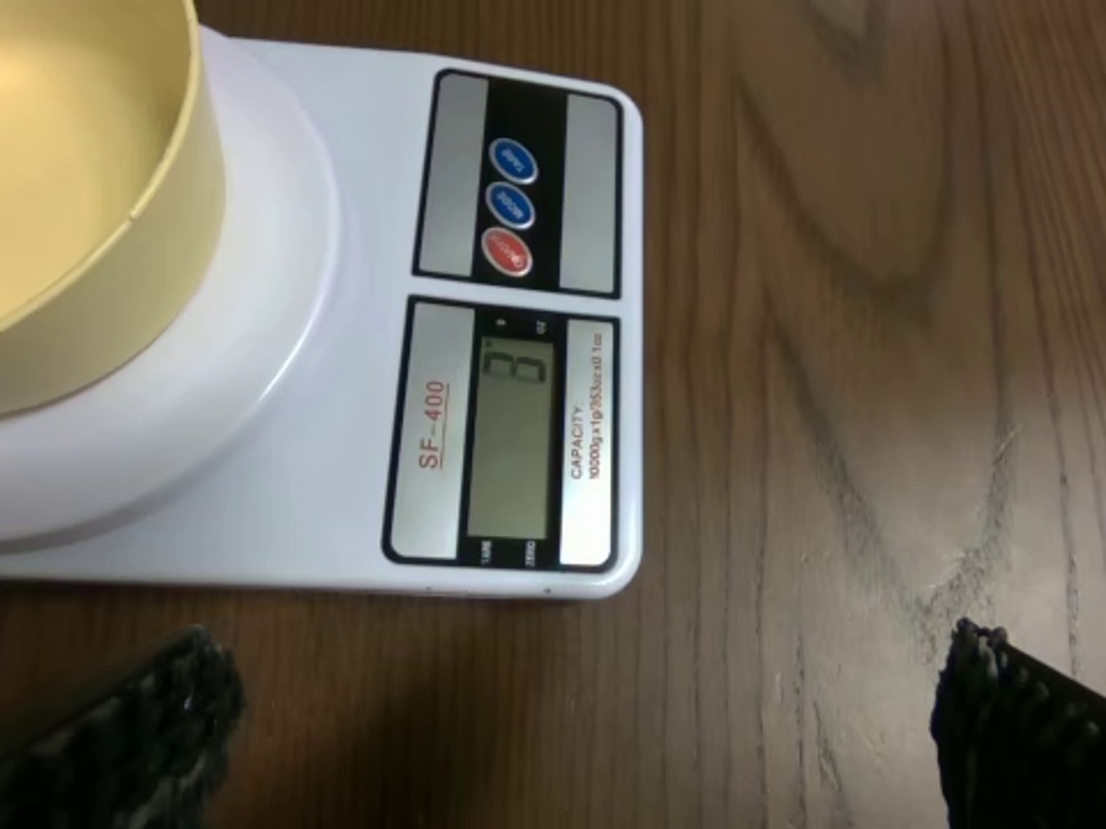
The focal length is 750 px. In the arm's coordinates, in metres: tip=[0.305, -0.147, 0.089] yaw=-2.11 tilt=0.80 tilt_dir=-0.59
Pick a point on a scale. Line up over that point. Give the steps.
Scale: pixel (362, 434)
Spot straight below the gripper: (569, 681)
Gap right in the picture ≈ -0.051 m
Gap up in the picture ≈ 0.054 m
Picture right, in the arm's axes = (cos(yaw), sin(yaw)) = (cos(-2.11), sin(-2.11)) = (-0.513, -0.858)
Picture up, in the arm's axes = (-sin(yaw), cos(yaw)) = (0.858, -0.513)
Move = gap right × picture right + gap up × picture up = -0.051 × (-0.513, -0.858) + 0.054 × (0.858, -0.513) = (0.072, 0.016) m
Goal = tip + move = (0.305, -0.147) + (0.072, 0.016) = (0.377, -0.131) m
Length of the move = √(0.072² + 0.016²) = 0.074 m
Lined up before the move (within 0.02 m)? 0.074 ≥ 0.02, so no
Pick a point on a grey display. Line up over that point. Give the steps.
Grey display: pixel (514, 360)
Spot straight below the gripper: (569, 681)
Gap right in the picture ≈ -0.016 m
Gap up in the picture ≈ 0.078 m
Picture right, in the arm's axes = (cos(yaw), sin(yaw)) = (cos(-2.11), sin(-2.11)) = (-0.513, -0.858)
Picture up, in the arm's axes = (-sin(yaw), cos(yaw)) = (0.858, -0.513)
Move = gap right × picture right + gap up × picture up = -0.016 × (-0.513, -0.858) + 0.078 × (0.858, -0.513) = (0.075, -0.026) m
Goal = tip + move = (0.305, -0.147) + (0.075, -0.026) = (0.380, -0.173) m
Length of the move = √(0.075² + (-0.026)²) = 0.079 m
Lined up before the move (within 0.02 m)? 0.079 ≥ 0.02, so no
